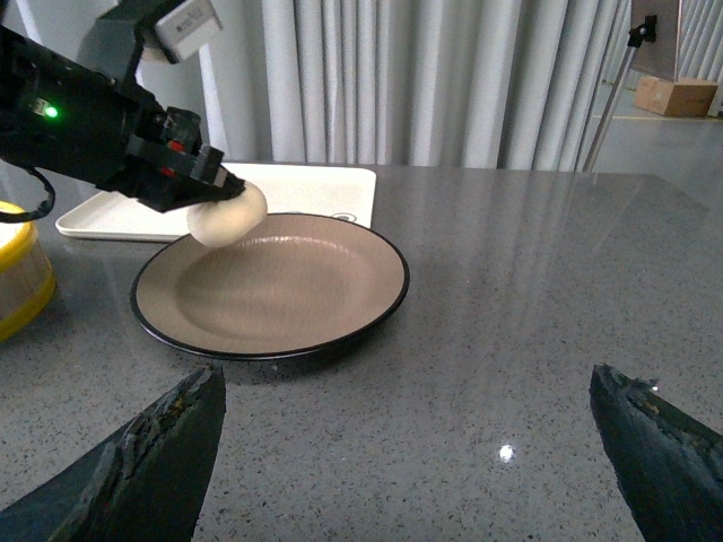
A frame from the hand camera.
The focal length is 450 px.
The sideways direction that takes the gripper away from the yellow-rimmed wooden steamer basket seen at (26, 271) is right.
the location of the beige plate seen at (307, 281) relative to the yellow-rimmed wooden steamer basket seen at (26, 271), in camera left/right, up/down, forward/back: 237 millimetres right, 9 millimetres down and 22 millimetres forward
